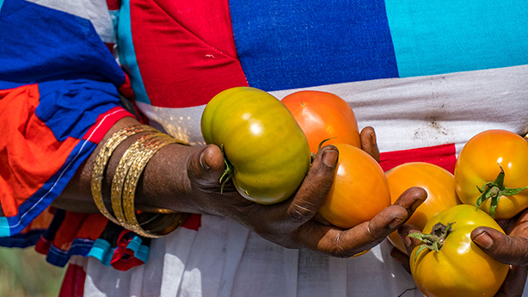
(1) Is the orange tomato at <432, 187>'s width bigger than 3 cm?
a. Yes
b. No
Solution: a
(2) Farther one, the orange tomato at <432, 187> or the ripe tomato at <257, 143>?
a. the ripe tomato
b. the orange tomato
Solution: b
(3) How long is the ripe tomato at <257, 143>, measured along its longest visible side?
a. 8.6 cm
b. 1.2 cm
c. 2.3 cm
d. 4.5 cm
Solution: a
